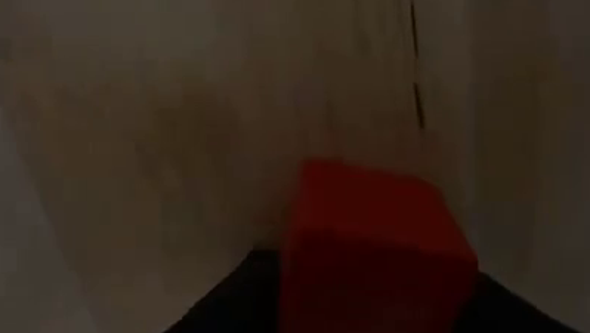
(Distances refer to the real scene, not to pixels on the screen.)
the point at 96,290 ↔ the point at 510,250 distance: 10 centimeters
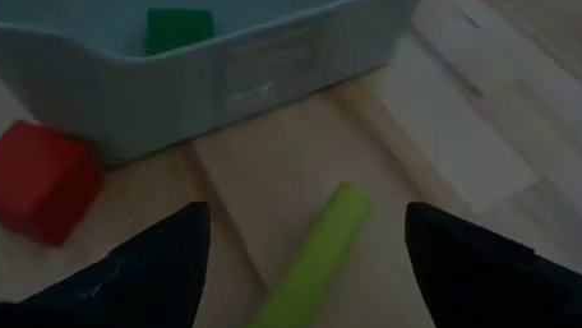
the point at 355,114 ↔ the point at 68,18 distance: 16 centimeters
